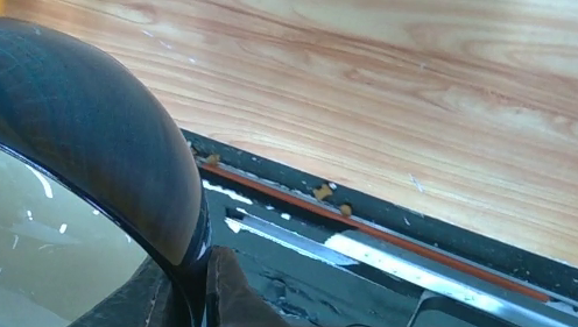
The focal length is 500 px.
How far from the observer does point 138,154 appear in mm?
97

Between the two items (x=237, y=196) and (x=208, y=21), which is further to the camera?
(x=237, y=196)

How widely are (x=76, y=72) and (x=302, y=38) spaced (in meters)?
0.134

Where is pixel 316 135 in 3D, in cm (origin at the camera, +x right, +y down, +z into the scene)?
(1.2, -1.3, 23.5)

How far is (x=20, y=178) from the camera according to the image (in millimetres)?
148

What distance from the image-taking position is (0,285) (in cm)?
15.6

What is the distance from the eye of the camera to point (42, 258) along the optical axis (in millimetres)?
157

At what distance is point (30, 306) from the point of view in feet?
0.515

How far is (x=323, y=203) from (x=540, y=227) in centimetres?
9.5

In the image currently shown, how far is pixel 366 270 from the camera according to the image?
0.263 metres

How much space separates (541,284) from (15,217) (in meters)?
0.229

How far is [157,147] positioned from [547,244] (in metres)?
0.177

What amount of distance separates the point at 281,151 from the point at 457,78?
8.4cm

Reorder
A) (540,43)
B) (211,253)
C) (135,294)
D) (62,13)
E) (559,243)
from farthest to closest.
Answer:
(62,13)
(559,243)
(540,43)
(211,253)
(135,294)

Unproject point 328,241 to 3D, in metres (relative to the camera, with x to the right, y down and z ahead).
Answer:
(0.019, 0.041, 0.263)

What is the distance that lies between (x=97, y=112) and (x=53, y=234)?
0.081 m

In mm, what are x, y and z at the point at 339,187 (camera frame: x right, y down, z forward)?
(24, 12, 255)

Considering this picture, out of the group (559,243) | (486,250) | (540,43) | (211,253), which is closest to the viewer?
(211,253)

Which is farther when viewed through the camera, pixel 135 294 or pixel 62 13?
pixel 62 13

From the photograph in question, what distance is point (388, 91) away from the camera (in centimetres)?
21.4

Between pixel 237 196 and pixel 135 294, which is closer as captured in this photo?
pixel 135 294

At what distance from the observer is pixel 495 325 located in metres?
0.242

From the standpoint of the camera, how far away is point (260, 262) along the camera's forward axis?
0.285 meters
